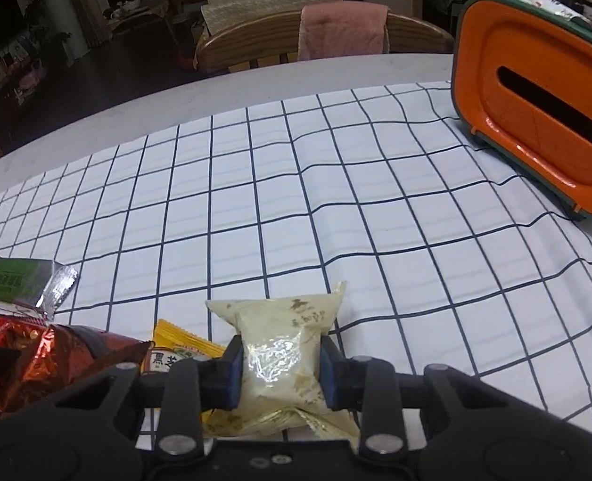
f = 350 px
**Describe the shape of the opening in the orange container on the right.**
It is a long, narrow slot.

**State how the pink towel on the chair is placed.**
Draped over the backrest

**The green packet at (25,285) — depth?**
approximately 220 mm

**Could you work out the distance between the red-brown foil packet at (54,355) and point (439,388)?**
approximately 169 mm

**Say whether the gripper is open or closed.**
Closed on a packet

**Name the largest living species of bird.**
The common ostrich

